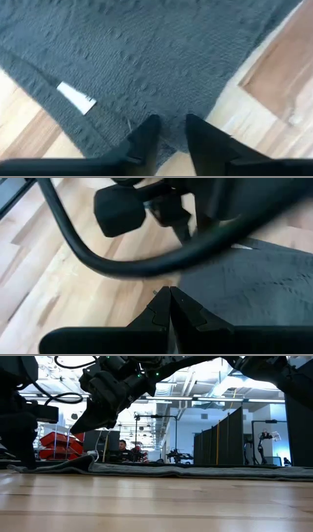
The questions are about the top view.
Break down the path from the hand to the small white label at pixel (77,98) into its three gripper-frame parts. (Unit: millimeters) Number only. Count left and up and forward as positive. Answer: (63, 9, 16)
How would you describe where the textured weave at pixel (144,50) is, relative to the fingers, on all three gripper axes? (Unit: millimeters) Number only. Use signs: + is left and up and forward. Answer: (19, 40, 25)
